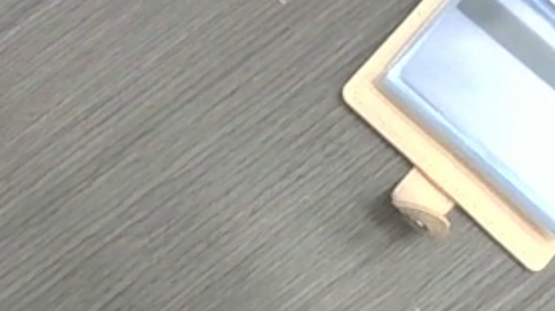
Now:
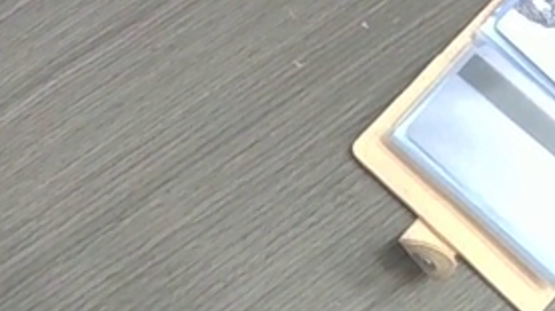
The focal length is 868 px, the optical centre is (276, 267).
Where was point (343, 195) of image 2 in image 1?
[333, 144]
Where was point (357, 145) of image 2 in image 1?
[347, 89]
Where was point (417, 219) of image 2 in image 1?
[413, 168]
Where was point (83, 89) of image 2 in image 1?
[49, 35]
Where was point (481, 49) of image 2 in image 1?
out of view
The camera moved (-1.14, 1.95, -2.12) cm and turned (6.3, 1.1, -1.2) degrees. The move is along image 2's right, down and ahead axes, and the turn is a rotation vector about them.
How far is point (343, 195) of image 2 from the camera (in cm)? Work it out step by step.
Same point in image 1: (333, 144)
Lens distortion: small
Corrected for the turn = (333, 144) rotated by (-6.3, -1.1, 1.2) degrees = (317, 241)
Parallax in y = 241 - 195 = 46 px
Pixels from centre = 241 - 267 = -26 px
Depth = (focal length * move down - pixels from centre * move ahead) / parallax = (868 * 1.95 - (-26) * (-2.12)) / 46 = (1692.6 - 55.12) / 46 = 1637.48 / 46 = 35.6 cm
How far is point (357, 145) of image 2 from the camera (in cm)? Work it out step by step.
Same point in image 1: (347, 89)
Lens distortion: small
Corrected for the turn = (347, 89) rotated by (-6.3, -1.1, 1.2) degrees = (332, 188)
Parallax in y = 188 - 145 = 43 px
Pixels from centre = 188 - 267 = -79 px
Depth = (focal length * move down - pixels from centre * move ahead) / parallax = (868 * 1.95 - (-79) * (-2.12)) / 43 = (1692.6 - 167.48) / 43 = 1525.12 / 43 = 35.5 cm
